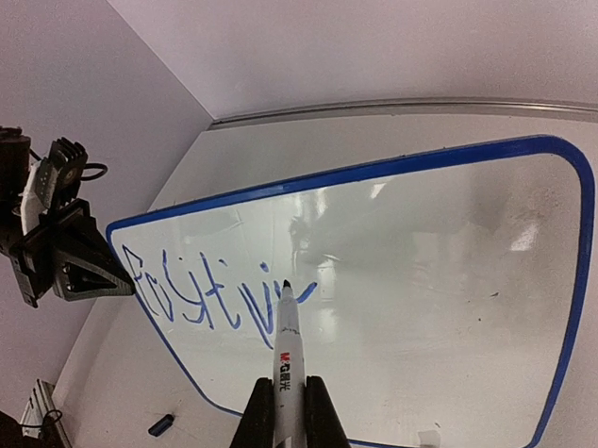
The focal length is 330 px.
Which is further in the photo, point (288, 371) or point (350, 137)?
point (350, 137)

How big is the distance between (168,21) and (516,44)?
1.955 ft

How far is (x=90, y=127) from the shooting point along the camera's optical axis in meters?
0.547

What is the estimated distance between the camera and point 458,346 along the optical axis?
0.138 meters

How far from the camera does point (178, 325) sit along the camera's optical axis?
23.6 centimetres

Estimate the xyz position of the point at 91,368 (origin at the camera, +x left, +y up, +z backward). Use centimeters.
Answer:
(37.4, -26.1, -46.4)

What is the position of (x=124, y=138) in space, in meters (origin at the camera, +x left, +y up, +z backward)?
(0.372, 0.185, -0.612)

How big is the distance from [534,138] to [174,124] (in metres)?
0.745

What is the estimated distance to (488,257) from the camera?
0.373ft

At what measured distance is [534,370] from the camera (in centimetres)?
12.5

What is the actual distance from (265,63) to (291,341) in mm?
543

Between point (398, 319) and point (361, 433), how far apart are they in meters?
0.129

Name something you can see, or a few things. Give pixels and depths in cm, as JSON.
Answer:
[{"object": "whiteboard", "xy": [440, 281], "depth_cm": 12.8}, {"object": "marker", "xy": [287, 328], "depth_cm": 11.5}, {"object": "lettering", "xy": [199, 292], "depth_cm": 20.2}]

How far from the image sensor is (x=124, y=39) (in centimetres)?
56.1

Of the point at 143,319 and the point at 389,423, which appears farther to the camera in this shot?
the point at 143,319

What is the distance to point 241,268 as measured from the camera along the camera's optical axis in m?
0.173

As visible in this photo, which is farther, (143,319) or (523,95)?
(143,319)

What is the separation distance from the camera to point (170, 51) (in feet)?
1.967
